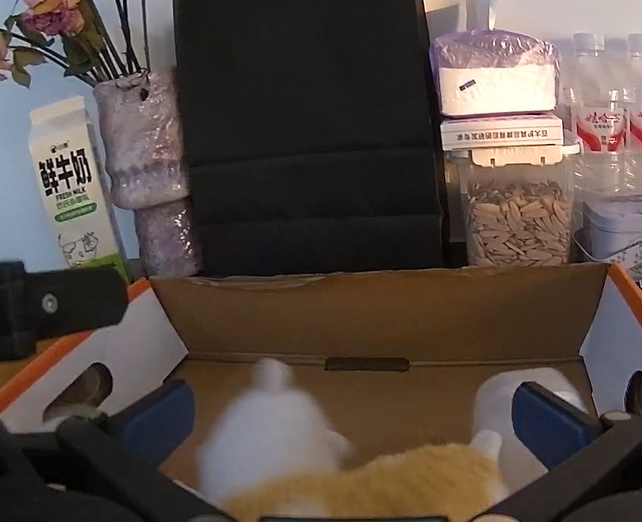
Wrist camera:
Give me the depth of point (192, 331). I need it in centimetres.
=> 36.5 centimetres or so.
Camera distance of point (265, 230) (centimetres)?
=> It's 49.7 centimetres away.
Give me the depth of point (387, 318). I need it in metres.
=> Close to 0.314 metres.
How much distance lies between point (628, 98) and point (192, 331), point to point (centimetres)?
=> It comes to 47.2 centimetres.
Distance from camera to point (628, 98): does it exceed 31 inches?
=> no
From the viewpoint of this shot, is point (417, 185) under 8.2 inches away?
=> no
